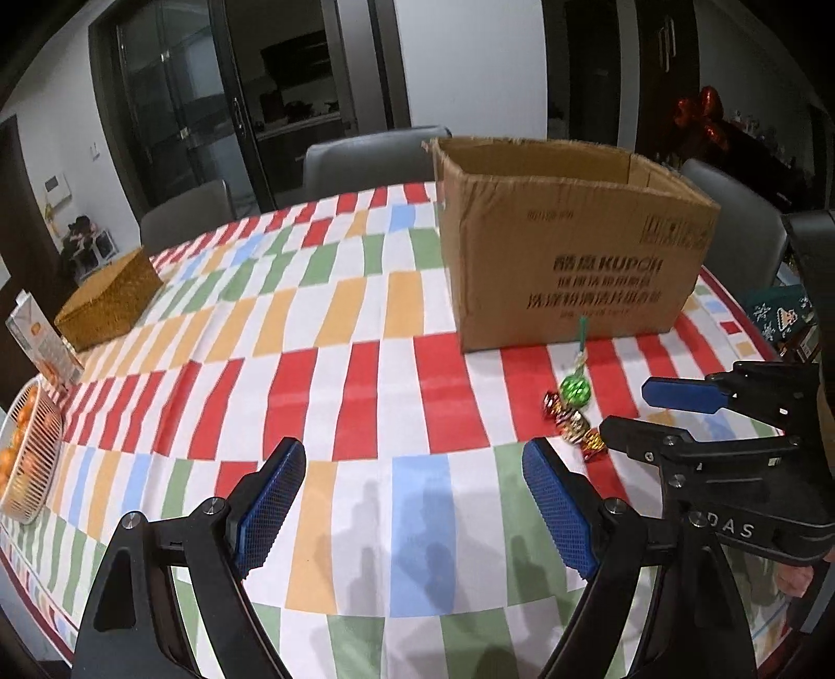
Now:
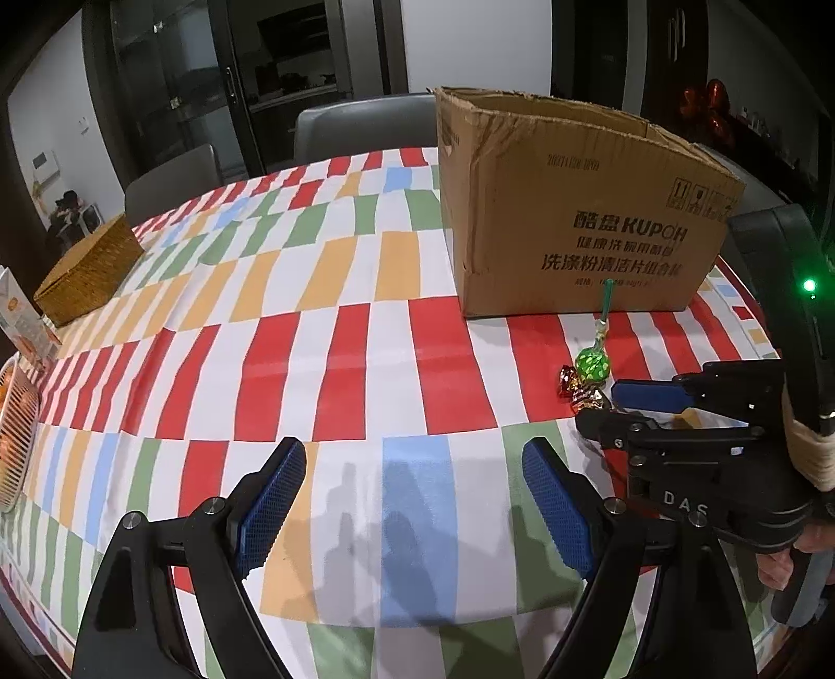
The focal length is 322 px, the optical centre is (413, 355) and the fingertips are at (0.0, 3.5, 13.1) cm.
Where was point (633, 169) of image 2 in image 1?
[605, 214]
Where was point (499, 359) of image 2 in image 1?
[492, 387]
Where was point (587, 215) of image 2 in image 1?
[565, 258]
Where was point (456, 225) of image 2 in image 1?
[452, 271]
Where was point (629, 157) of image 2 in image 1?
[600, 205]
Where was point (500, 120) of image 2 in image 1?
[483, 185]
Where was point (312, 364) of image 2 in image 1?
[329, 394]
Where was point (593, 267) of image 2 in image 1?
[575, 302]
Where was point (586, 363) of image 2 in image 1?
[569, 389]
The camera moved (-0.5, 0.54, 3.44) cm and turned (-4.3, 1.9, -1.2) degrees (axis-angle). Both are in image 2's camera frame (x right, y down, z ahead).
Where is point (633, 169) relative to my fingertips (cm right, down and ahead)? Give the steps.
In image 1: (605, 214)
Lens distortion: too large to triangulate
Depth by eye ≈ 12.9 cm
Right of the camera ≈ 12.7 cm
Down from the camera ≈ -10.7 cm
From the fingertips = (right, down, depth) - fingertips = (12.7, -10.7, 12.9) - (0.0, 3.5, 13.1) = (12.7, -14.2, -0.2) cm
Is that point where the fingertips would close? no
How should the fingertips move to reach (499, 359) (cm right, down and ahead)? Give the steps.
In image 1: (492, 387)
Lens distortion: small
Without the rotation = (492, 387) rotated by (4.3, -1.9, 1.2) degrees = (480, 364)
Parallax in x = 480 - 499 = -19 px
Pixels from centre = 480 - 413 = 67 px
Depth = (focal length * move right - pixels from centre * move ahead) / parallax = (322 * (-0.5) - 67 * 3.44) / (-19) = (-161 - 230.48) / (-19) = -391.48 / (-19) = 20.6 cm
Right of the camera = (x - centre x) * depth / focal length = (499 - 413) * 20.6 / 322 = 5.5 cm
Down from the camera = (y - centre y) * depth / focal length = (359 - 355) * 20.6 / 322 = 0.3 cm
From the fingertips = (right, down, depth) - fingertips = (5.5, 0.3, 20.6) - (0.0, 3.5, 13.1) = (5.5, -3.2, 7.5) cm
Is that point where the fingertips would close? no
